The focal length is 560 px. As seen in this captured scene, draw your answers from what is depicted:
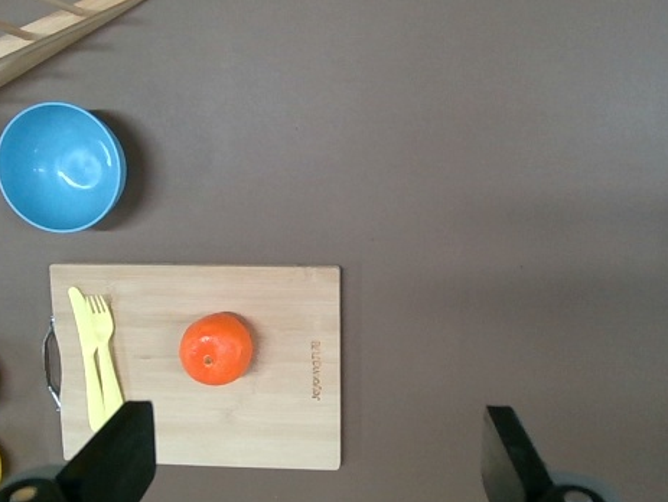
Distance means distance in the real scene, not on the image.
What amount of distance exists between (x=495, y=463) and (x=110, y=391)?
0.61 m

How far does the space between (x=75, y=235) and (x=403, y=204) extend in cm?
37.5

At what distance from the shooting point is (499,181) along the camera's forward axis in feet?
1.96

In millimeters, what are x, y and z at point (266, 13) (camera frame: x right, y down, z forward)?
(-73, -254, 590)

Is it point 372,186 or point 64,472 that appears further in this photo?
point 372,186

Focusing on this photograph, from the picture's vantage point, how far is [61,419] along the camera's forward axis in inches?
26.71

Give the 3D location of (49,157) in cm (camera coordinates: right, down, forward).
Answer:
(-30.9, -10.2, 61.3)

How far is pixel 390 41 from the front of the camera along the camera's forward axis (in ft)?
1.92

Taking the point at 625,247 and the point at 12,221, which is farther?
the point at 12,221

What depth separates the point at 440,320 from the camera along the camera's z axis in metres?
0.63

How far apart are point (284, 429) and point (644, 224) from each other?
462 millimetres

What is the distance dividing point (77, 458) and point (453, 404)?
56.9 centimetres

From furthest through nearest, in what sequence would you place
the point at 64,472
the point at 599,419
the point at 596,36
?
the point at 599,419
the point at 596,36
the point at 64,472

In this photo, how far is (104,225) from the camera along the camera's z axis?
2.114ft

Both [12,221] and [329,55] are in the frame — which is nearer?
[329,55]

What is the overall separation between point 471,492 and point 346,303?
268 mm

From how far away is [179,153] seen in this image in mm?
623

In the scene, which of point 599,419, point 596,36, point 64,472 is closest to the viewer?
point 64,472

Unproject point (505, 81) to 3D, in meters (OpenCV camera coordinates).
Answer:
(0.183, -0.181, 0.581)

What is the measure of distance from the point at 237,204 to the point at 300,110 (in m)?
0.12

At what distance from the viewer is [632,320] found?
2.006 feet

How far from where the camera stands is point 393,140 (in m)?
0.60

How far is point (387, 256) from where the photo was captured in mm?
622
